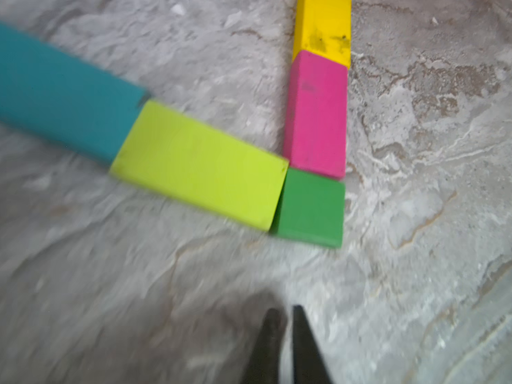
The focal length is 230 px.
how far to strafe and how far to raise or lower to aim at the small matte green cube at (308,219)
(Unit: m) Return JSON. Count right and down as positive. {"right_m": 0.010, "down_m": -0.032}
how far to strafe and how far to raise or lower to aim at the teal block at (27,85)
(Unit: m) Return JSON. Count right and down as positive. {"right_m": -0.083, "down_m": -0.082}
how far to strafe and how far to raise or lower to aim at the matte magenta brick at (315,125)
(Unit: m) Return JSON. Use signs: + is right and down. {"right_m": 0.014, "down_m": -0.062}
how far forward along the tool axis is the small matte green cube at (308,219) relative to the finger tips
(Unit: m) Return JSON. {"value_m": 0.018}
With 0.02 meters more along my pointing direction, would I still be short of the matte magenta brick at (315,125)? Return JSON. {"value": true}
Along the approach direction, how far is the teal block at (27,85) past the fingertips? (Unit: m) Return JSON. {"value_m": 0.017}
